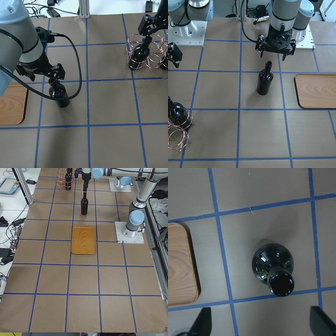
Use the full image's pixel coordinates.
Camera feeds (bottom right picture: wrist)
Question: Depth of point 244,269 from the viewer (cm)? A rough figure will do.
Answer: about 42 centimetres

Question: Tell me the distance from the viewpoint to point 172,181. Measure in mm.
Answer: about 387 millimetres

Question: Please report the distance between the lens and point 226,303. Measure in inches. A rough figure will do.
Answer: about 17 inches

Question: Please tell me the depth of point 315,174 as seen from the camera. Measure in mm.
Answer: about 387 millimetres

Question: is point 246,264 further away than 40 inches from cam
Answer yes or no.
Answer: no

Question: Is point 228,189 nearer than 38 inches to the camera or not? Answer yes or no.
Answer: yes

